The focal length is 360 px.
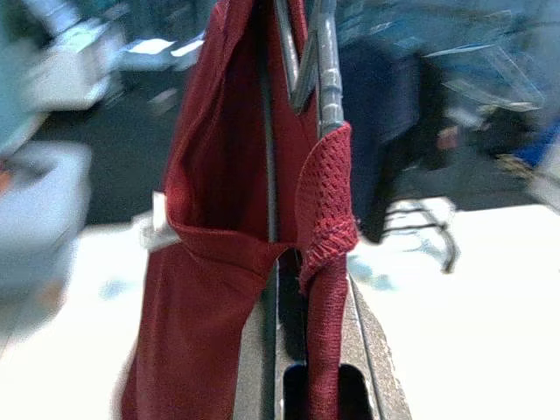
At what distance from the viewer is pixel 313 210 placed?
68mm

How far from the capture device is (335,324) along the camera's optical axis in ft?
0.216

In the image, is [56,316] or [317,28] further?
[56,316]

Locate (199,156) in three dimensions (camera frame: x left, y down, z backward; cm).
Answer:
(3.7, -2.3, -15.6)

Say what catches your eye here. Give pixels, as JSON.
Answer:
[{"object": "grey wire hanger", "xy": [324, 79]}]

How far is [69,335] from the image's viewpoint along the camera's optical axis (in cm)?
93.2

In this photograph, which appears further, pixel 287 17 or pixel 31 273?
pixel 31 273

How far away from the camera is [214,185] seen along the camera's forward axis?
161 mm

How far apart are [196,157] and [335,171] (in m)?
0.102

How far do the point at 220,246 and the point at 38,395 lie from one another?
993mm

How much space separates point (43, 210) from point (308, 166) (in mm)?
978

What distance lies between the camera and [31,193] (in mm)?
875

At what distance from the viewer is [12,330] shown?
93.0 centimetres

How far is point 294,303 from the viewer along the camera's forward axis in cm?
7.2

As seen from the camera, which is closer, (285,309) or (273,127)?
(285,309)

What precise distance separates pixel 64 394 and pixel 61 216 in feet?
1.403

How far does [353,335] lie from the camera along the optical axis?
0.218 ft

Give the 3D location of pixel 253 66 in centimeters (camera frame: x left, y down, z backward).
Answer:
(1.2, -5.9, -14.8)
